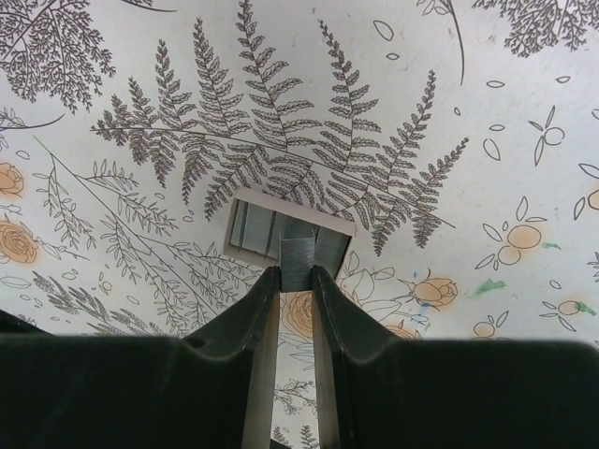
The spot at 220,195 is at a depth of 168 mm.
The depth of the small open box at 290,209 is 157 mm.
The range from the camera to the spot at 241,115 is 150 mm.
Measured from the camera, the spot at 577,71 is 123 mm away.
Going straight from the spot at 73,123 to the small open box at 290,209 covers 107 mm.
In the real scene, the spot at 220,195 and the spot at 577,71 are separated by 143 mm, point to point.
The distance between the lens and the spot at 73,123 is 165 mm.
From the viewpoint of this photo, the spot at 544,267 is 156 mm away.
